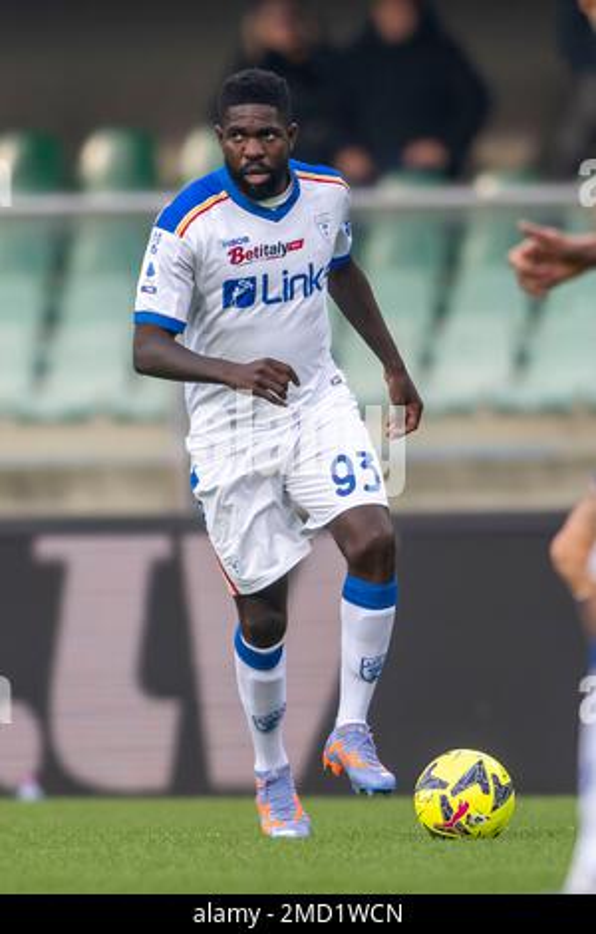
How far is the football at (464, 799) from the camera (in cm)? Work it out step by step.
Opposite edges: (413, 796), (515, 796)
Physical size ≈ 31.0 cm
Apparent size = 515 − 413 = 102 px
Focal length ≈ 2680 px
Distance from the camera = focal length × physical size / apparent size = 2680 × 31.0 / 102 = 814.5 cm
